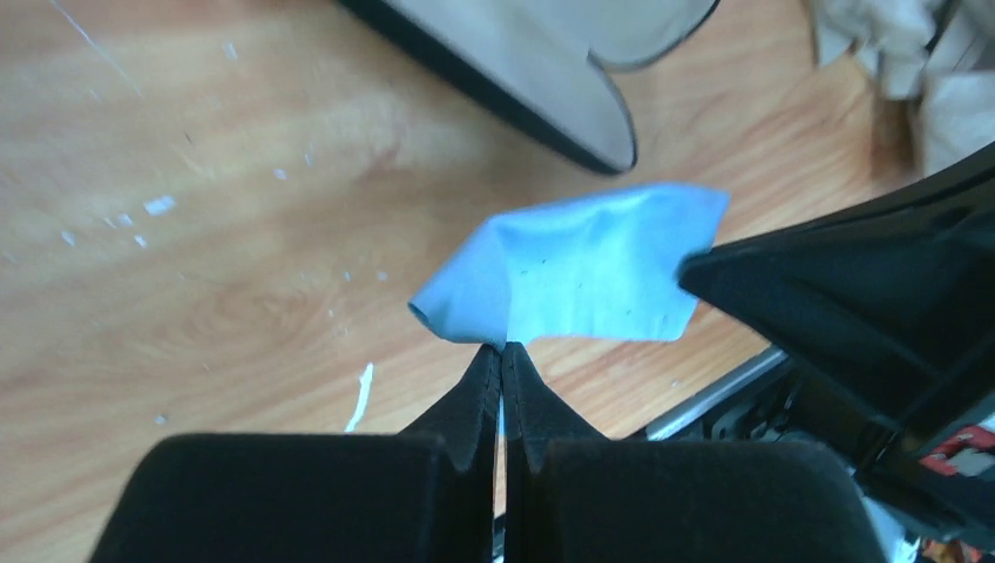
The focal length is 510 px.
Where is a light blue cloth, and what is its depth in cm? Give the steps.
Location: (561, 270)
Edge pixels: (566, 200), (573, 335)
Size in the image = √((573 − 566)² + (335 − 200)²) = 135 px
Physical size ≈ 4.4 cm
Depth = focal length × physical size / size in the image = 510 × 4.4 / 135 = 16.6 cm
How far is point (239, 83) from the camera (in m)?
0.164
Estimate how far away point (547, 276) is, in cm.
15.6
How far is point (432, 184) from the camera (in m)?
0.208
